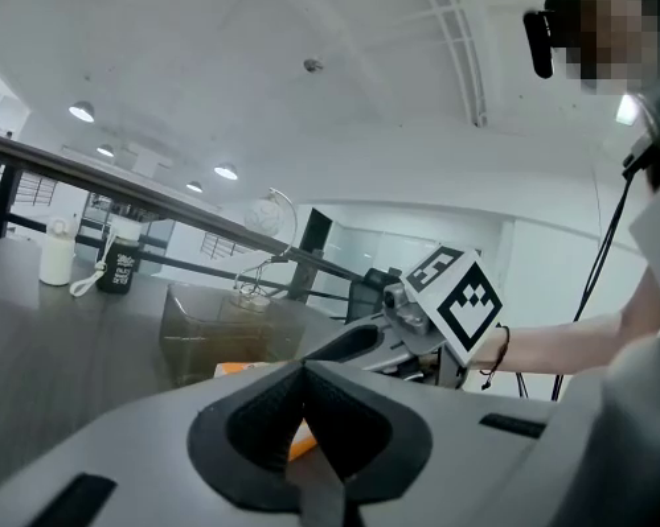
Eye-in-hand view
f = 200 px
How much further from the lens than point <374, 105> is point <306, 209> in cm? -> 216 cm
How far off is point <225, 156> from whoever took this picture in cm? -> 435 cm
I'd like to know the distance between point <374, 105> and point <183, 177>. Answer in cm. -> 573 cm
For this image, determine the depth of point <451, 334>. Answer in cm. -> 13 cm
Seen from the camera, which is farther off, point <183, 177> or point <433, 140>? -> point <183, 177>
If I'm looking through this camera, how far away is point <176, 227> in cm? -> 510 cm
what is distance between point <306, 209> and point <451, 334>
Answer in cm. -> 490 cm
